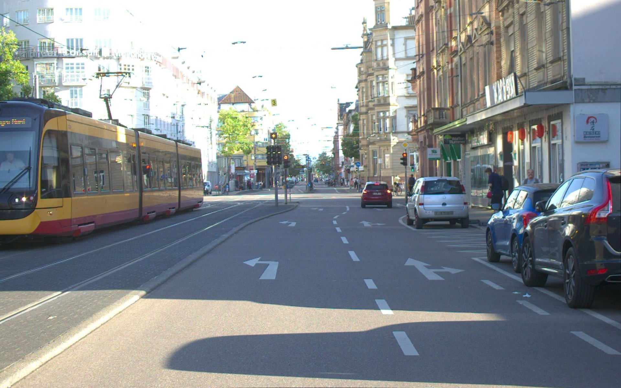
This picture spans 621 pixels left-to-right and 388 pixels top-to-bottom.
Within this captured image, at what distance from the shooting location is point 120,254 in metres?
24.8

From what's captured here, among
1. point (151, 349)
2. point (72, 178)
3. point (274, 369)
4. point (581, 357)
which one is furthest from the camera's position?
point (72, 178)

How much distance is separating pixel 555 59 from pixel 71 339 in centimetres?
2884

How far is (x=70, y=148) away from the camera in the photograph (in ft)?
87.4

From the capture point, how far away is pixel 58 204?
2561 cm

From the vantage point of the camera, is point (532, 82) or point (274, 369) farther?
point (532, 82)

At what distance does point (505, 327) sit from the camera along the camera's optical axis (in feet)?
40.3

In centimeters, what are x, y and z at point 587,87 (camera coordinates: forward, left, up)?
(3251, -820, 300)

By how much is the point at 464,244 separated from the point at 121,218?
10.2m

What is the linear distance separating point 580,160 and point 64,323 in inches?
911

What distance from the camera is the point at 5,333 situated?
12015 mm

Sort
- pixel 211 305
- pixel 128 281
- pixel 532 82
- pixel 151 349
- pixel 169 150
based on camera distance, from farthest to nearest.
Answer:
pixel 169 150, pixel 532 82, pixel 128 281, pixel 211 305, pixel 151 349

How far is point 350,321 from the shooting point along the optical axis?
12783 millimetres

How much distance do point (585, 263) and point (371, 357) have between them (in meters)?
3.90

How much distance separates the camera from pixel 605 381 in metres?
9.05

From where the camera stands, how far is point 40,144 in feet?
84.9

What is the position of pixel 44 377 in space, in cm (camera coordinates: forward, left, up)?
(909, 216, -153)

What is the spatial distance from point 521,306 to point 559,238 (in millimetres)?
1109

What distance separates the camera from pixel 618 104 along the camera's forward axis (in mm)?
32547

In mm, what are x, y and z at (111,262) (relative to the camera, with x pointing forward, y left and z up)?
(21981, 3915, -1421)

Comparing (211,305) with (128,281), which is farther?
(128,281)

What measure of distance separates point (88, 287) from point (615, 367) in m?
9.40

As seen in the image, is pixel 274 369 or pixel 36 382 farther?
pixel 274 369
